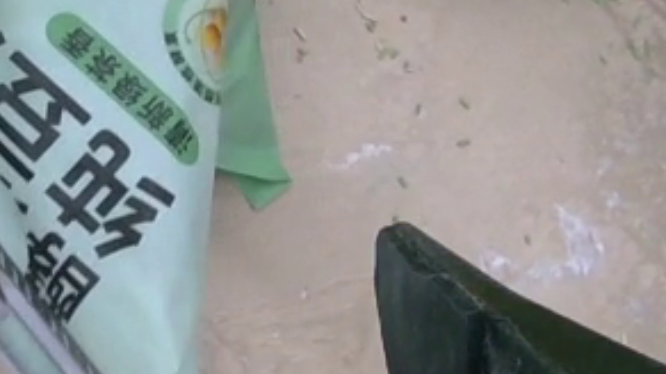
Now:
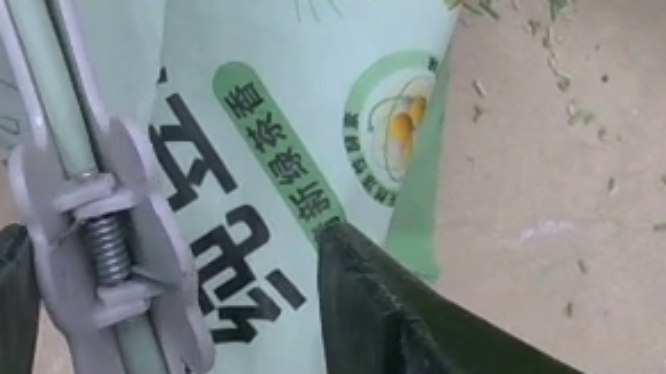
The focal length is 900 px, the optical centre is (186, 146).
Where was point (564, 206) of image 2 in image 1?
[381, 131]
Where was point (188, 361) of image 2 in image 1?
moved
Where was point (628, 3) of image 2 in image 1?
out of view
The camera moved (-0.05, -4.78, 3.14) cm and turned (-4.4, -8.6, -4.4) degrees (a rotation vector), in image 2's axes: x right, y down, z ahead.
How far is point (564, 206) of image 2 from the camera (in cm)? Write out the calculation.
Match in image 1: (381, 131)
Lens distortion: small
Without the rotation = (381, 131) rotated by (4.4, 8.6, 4.4) degrees = (533, 80)
Shift in y = 80 - 206 = -126 px
Pixels from centre = 80 - 146 = -66 px
Depth = (focal length × move down - pixels from centre × move ahead) / shift = (900 × (-4.78) - (-66) × 3.14) / (-126) = (-4302 - (-207.24)) / (-126) = -4094.76 / (-126) = 32.5 cm
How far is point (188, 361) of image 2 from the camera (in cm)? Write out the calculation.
Match in image 1: it moved, so can't triangulate
Estimated depth ≈ 15.8 cm
